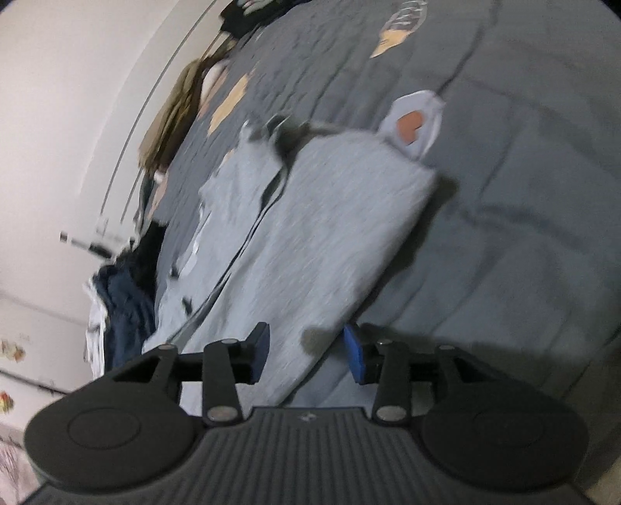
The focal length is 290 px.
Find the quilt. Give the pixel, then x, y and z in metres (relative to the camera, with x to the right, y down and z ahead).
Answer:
[505, 194], at (0.099, -0.033, 0.117)

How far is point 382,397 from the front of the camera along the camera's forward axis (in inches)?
2.50

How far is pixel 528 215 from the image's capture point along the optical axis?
0.106m

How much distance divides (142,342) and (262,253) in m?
0.462

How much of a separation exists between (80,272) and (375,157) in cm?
237.8

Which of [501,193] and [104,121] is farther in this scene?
[104,121]

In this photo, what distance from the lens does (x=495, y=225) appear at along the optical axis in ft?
0.394

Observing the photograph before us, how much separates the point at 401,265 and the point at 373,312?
29 millimetres

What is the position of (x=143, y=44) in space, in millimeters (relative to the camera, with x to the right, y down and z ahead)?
(-944, -1242, 1106)

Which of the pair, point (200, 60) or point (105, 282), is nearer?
point (105, 282)

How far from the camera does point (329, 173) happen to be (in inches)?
7.73

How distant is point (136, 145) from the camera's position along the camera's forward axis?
4.611 feet

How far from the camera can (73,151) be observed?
1269mm

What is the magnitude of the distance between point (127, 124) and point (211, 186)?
1.436m

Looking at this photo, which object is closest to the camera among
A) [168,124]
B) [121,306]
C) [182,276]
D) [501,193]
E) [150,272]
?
[501,193]

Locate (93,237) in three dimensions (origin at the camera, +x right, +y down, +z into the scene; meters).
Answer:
(-1.531, -0.164, 1.649)

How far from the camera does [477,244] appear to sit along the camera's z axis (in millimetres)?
126

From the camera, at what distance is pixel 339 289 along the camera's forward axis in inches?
6.11
